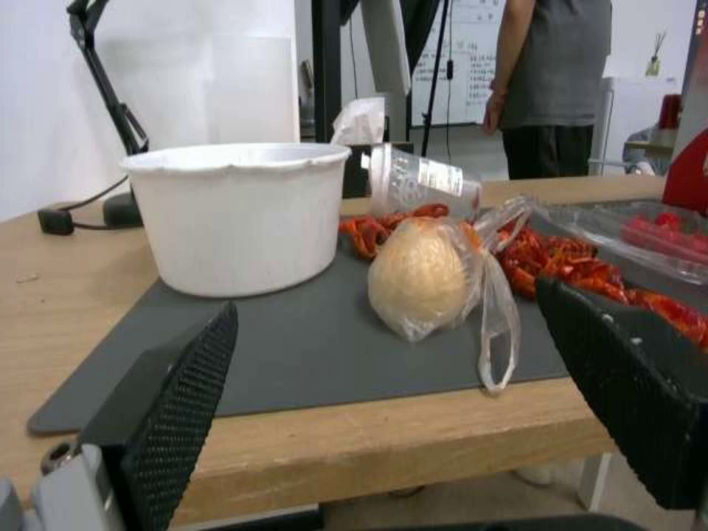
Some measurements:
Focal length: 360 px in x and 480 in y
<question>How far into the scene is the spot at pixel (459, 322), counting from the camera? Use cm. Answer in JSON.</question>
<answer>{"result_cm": 29.6}</answer>
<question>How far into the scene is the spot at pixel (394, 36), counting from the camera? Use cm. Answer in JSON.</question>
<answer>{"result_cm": 128.2}</answer>
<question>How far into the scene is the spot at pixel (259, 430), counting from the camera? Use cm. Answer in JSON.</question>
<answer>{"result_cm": 20.7}</answer>
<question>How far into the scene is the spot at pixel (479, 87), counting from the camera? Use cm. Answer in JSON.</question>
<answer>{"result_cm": 265.1}</answer>
